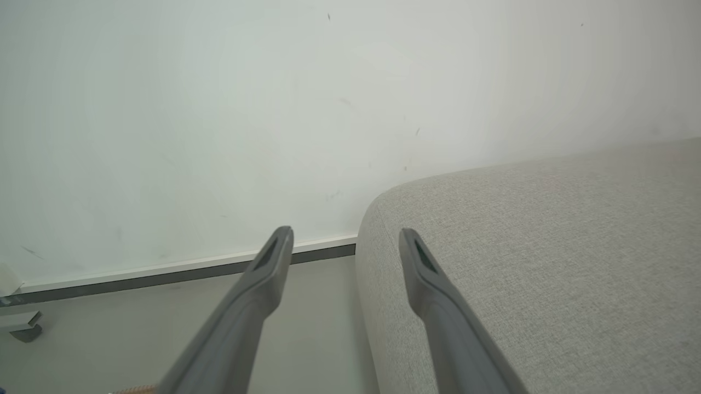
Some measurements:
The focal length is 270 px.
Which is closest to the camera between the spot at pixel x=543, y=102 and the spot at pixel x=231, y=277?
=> Comparing the spot at pixel x=543, y=102 and the spot at pixel x=231, y=277, the smaller distance from the camera belongs to the spot at pixel x=543, y=102.
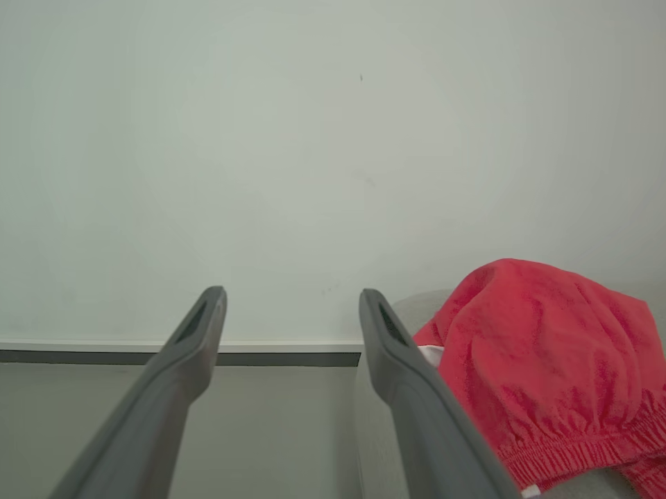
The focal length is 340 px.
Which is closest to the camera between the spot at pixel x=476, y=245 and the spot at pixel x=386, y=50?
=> Comparing the spot at pixel x=476, y=245 and the spot at pixel x=386, y=50, the smaller distance from the camera belongs to the spot at pixel x=386, y=50.
